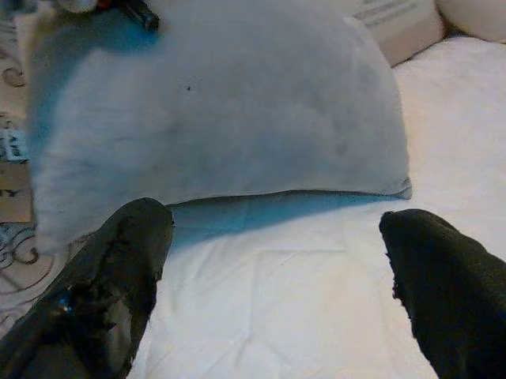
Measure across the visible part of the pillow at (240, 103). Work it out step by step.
Actual size ≈ 33.4 cm
Endpoints: (28, 136), (393, 80)
Size in the image = √((393 − 28)² + (136 − 80)²) = 369 px
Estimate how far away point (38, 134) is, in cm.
23.2
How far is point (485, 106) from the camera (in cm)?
60.7
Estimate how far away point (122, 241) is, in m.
0.072
